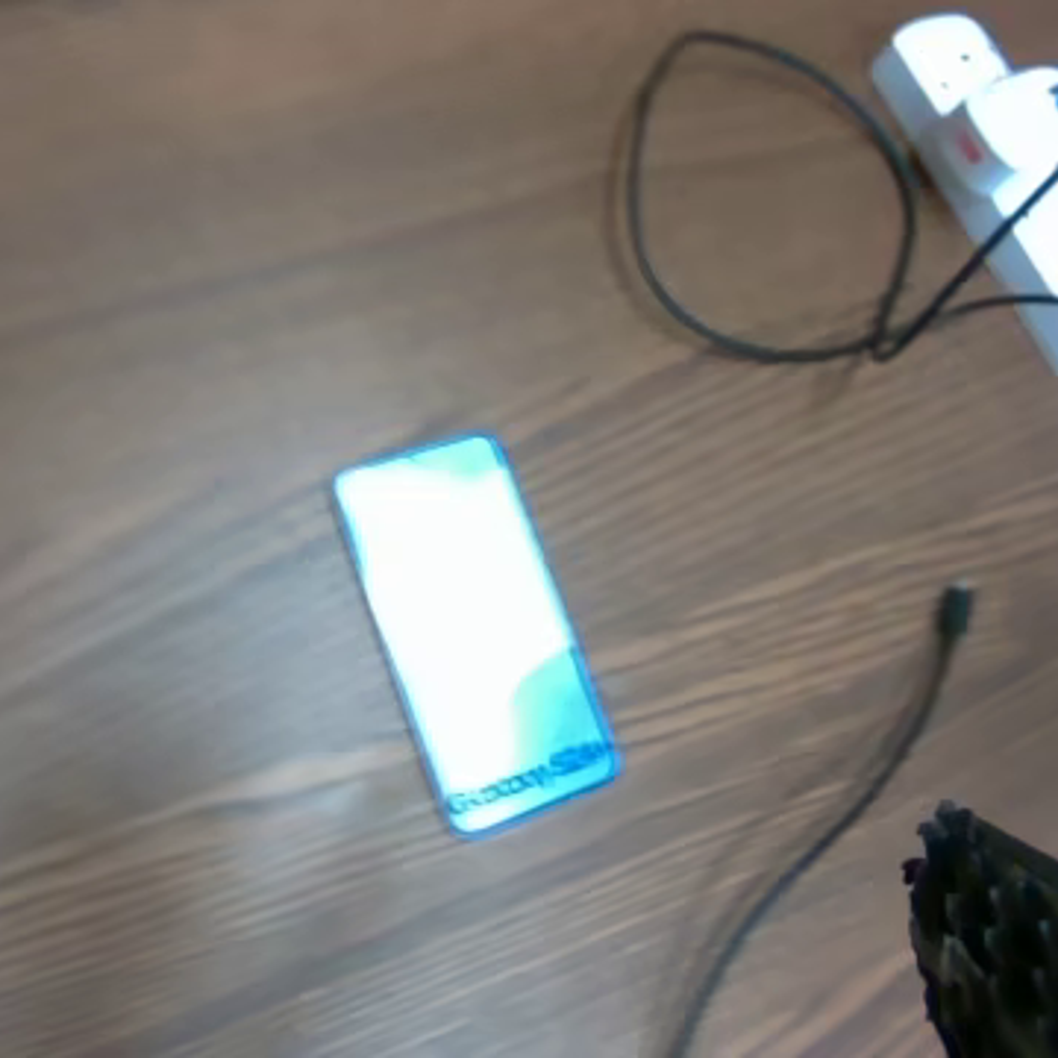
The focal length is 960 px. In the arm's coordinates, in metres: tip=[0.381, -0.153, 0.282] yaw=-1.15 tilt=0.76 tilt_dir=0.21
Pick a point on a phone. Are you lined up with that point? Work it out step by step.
Phone: at (492, 674)
Where the gripper would land if lowered vertically: (254, 823)
Error right in the image ≈ 0.093 m
Error up in the image ≈ 0.060 m
Image right, in the arm's axes = (cos(yaw), sin(yaw)) = (cos(-1.15), sin(-1.15)) = (0.408, -0.913)
Image up, in the arm's axes = (-sin(yaw), cos(yaw)) = (0.913, 0.408)
Move = error right * image right + error up * image up = 0.093 * (0.408, -0.913) + 0.060 * (0.913, 0.408) = (0.093, -0.060) m
New position = tip + move = (0.381, -0.153) + (0.093, -0.060) = (0.474, -0.213) m
Distance to move = sqrt(0.093^2 + (-0.060)^2) = 0.111 m
Lined up (within 0.02 m)? 0.111 >= 0.02, so no
